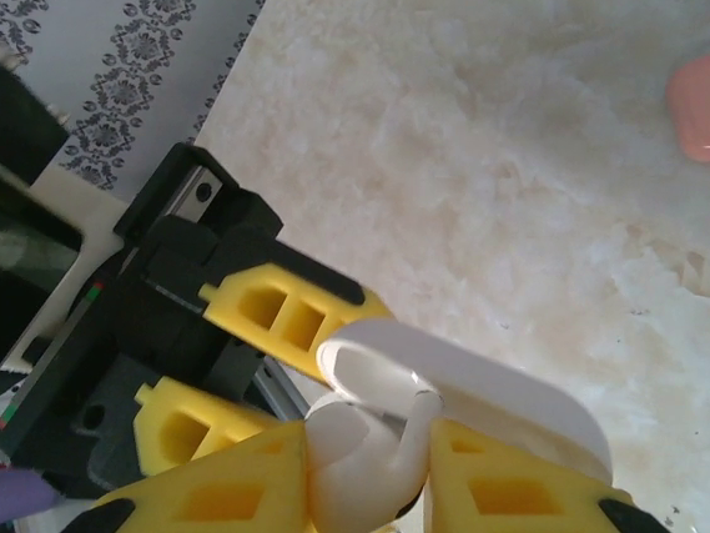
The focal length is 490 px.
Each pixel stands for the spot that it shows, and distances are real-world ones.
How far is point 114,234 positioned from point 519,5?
0.344 meters

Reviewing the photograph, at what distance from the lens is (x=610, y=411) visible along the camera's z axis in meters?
0.294

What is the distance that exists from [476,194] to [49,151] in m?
0.307

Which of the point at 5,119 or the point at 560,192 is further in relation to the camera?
the point at 560,192

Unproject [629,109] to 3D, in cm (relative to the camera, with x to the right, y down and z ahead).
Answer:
(17.4, -10.0, 30.4)

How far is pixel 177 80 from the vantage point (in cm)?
61.4

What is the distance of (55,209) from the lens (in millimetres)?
119

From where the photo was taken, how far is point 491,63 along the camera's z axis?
1.204 ft

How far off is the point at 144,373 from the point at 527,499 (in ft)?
0.289

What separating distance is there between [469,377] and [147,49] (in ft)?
2.009

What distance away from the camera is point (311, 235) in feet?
1.524

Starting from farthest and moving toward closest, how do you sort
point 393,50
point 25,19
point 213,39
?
point 213,39
point 25,19
point 393,50

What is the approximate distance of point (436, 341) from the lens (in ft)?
0.322

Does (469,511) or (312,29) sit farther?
(312,29)

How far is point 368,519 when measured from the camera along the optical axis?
8.0 centimetres

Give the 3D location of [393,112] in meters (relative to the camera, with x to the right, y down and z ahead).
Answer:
(0.033, -0.132, 0.419)

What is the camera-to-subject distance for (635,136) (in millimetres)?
300

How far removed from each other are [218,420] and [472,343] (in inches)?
10.63

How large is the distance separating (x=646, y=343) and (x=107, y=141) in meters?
0.612

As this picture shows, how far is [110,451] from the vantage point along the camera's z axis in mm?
111

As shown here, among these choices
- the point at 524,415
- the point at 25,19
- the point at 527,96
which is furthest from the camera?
the point at 25,19

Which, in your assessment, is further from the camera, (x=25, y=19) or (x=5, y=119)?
(x=25, y=19)

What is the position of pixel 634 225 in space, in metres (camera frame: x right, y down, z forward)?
(0.172, -0.025, 0.296)
